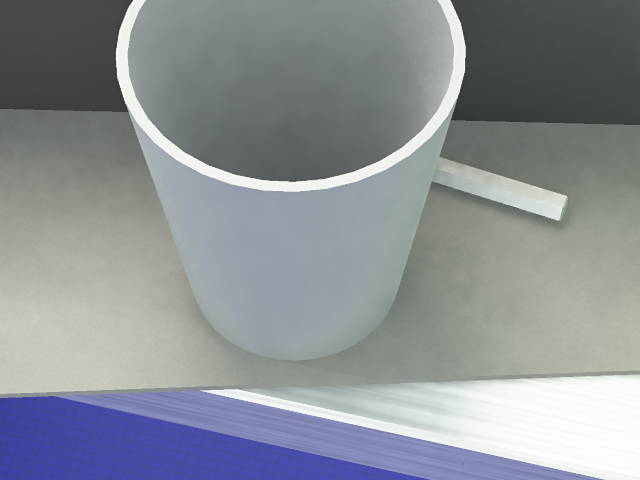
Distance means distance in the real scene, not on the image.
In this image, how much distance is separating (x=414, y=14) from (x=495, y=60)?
7.6 cm

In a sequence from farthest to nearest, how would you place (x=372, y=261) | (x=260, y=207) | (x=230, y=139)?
(x=230, y=139)
(x=372, y=261)
(x=260, y=207)

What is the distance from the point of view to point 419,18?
0.521 meters

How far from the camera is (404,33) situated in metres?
0.530

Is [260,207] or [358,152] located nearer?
[260,207]

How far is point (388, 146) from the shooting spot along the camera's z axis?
564 mm

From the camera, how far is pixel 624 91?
60.2 cm

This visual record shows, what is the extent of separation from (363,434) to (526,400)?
0.049 meters

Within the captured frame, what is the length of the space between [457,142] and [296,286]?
0.113m

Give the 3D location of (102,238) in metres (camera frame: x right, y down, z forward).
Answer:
(-0.067, 0.000, 0.591)

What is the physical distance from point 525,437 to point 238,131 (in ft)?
0.408

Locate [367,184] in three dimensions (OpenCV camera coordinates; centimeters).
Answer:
(1.2, -1.4, 47.9)

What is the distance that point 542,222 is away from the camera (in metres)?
0.595

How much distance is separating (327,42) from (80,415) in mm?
1030

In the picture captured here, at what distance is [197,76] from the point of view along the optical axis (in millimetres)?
546

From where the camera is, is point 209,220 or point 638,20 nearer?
point 209,220

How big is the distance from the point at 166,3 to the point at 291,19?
4.4 centimetres

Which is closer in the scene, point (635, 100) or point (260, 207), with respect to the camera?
point (260, 207)

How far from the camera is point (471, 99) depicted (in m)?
0.608

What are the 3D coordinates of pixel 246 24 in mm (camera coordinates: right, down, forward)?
(-21, -61, 545)

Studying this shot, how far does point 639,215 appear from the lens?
0.596 metres

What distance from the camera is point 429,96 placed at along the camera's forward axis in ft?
1.729

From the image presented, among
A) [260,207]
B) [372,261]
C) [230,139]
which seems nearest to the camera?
[260,207]
